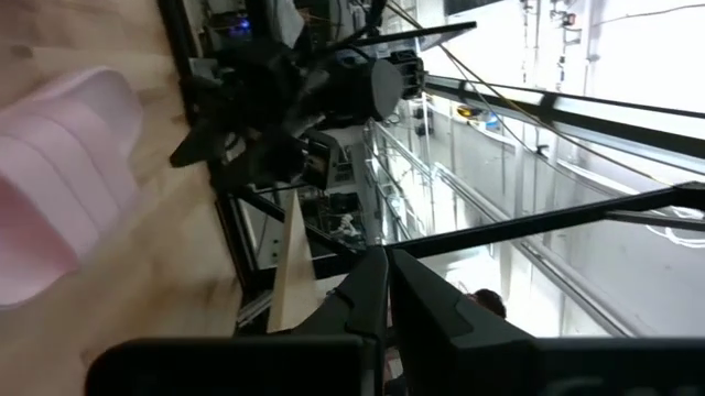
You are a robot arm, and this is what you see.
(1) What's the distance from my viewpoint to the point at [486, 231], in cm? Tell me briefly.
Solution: I'd say 76.9 cm.
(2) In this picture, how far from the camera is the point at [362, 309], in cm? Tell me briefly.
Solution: About 6.7 cm from the camera.
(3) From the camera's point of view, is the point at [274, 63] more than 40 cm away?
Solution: No.
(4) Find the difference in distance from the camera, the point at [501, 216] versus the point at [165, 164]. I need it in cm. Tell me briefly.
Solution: It's 313.0 cm farther away.
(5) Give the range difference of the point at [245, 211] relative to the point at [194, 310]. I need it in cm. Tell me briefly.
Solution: It's 23.5 cm farther away.
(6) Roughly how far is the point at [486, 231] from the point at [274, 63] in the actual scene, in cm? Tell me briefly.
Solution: Roughly 60.7 cm.
